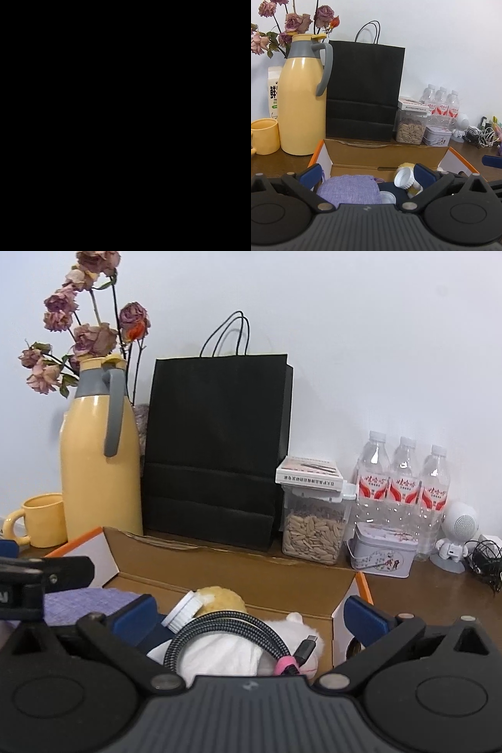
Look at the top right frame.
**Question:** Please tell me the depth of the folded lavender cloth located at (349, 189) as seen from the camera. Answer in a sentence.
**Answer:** From where the picture was taken, the folded lavender cloth located at (349, 189) is about 20.6 centimetres away.

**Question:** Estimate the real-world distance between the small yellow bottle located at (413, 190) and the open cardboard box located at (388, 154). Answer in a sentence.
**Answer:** The small yellow bottle located at (413, 190) and the open cardboard box located at (388, 154) are 12.4 centimetres apart.

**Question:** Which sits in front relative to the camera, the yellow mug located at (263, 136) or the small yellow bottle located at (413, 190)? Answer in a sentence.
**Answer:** The yellow mug located at (263, 136) and the small yellow bottle located at (413, 190) differ in depth, and the closer of them is the small yellow bottle.

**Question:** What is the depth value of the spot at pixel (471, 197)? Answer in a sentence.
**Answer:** The range from the camera to the spot at pixel (471, 197) is 5.7 centimetres.

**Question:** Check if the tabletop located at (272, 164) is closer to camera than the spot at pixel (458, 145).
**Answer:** yes

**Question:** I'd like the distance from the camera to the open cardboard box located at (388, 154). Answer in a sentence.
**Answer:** From the lens, the open cardboard box located at (388, 154) is about 34.0 centimetres away.

